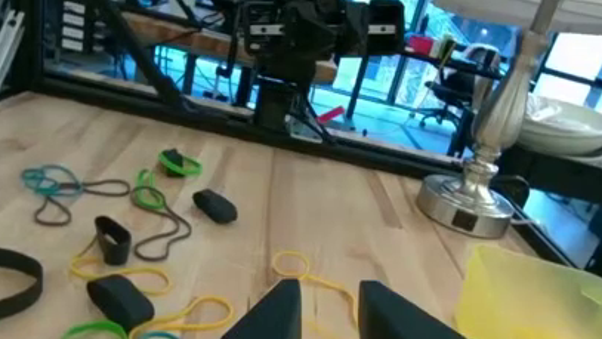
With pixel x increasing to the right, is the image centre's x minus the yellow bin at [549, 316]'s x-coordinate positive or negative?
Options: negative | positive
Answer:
negative
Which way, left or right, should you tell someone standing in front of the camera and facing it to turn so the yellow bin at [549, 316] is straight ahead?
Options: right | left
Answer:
left
